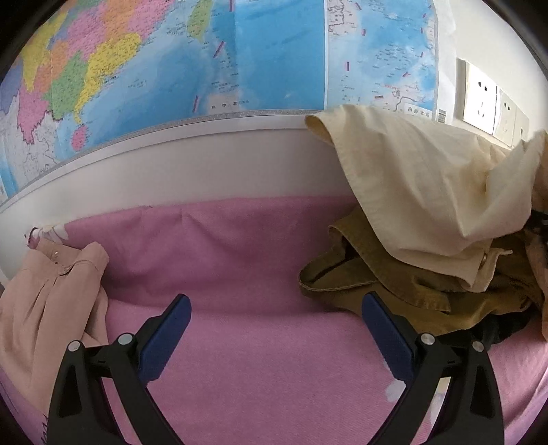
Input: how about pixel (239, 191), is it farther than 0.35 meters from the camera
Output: No
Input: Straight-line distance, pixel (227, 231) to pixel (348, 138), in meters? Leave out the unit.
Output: 0.161
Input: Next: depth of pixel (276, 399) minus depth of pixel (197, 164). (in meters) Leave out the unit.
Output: -0.076
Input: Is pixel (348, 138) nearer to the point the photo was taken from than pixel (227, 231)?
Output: Yes
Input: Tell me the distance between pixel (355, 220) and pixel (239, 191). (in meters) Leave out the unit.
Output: 0.126
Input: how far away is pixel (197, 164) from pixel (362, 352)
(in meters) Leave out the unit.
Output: 0.251
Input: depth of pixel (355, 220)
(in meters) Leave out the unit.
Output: 0.184
